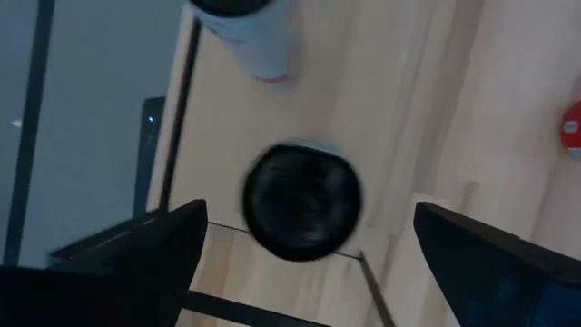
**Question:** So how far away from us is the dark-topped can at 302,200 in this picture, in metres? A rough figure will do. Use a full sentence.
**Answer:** The distance from the camera to the dark-topped can at 302,200 is 0.13 m.

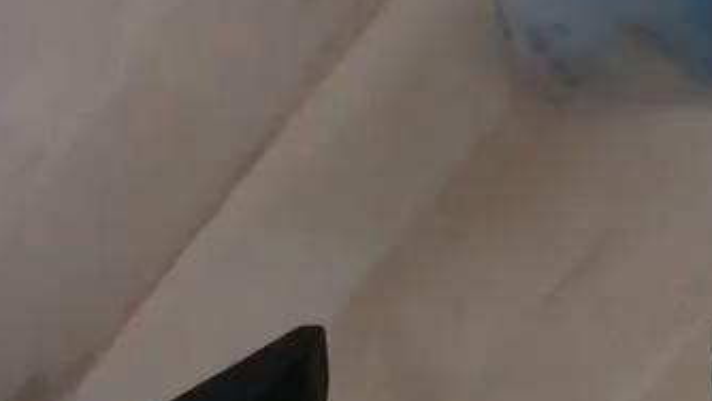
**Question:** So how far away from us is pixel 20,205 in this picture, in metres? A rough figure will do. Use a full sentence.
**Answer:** The distance from the camera to pixel 20,205 is 0.22 m.

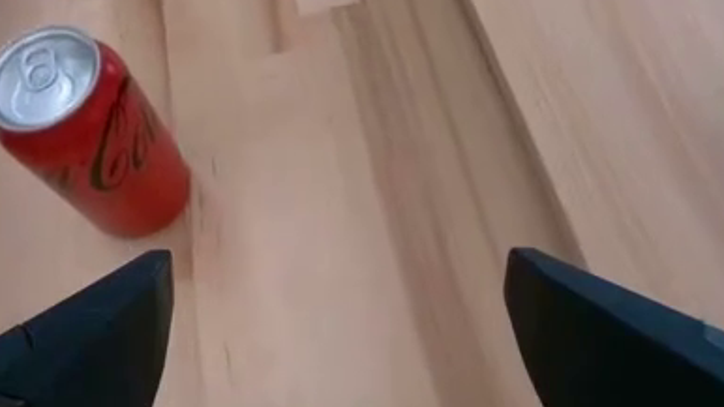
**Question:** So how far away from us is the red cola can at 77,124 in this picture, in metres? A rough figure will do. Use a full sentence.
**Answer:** The distance from the camera to the red cola can at 77,124 is 0.24 m.

